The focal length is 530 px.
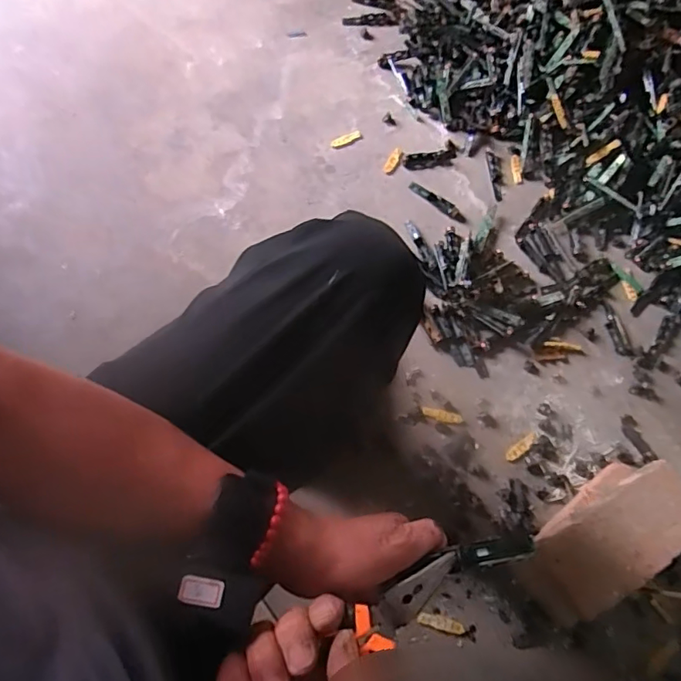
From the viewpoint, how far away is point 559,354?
0.815m

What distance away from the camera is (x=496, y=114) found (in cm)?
91.8

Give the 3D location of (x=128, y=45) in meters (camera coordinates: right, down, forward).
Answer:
(-0.419, -0.583, 1.042)

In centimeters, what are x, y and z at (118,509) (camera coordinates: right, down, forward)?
(-12.2, 9.2, 28.8)

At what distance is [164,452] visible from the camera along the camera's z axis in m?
0.311

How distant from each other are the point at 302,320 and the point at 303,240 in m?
0.058

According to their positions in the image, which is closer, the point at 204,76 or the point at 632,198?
the point at 632,198

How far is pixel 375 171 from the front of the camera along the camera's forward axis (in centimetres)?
92.1

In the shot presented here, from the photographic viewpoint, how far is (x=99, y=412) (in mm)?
300

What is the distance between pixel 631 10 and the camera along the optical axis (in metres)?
0.807

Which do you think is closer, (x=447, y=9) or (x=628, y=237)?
(x=628, y=237)

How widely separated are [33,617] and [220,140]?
2.773 ft

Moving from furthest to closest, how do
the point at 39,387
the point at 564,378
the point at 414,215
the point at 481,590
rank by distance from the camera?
the point at 414,215
the point at 564,378
the point at 481,590
the point at 39,387

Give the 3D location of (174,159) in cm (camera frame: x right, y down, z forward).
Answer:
(-28.8, -31.5, 91.7)

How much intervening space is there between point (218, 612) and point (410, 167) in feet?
2.611

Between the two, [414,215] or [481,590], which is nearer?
[481,590]

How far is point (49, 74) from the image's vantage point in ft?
3.300

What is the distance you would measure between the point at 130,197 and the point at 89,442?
2.331 ft

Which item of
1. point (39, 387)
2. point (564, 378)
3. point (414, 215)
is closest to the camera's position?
point (39, 387)

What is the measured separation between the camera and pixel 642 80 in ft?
2.773

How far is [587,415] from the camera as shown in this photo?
78.5cm

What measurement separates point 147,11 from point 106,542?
3.610 ft

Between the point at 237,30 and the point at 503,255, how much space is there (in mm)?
652
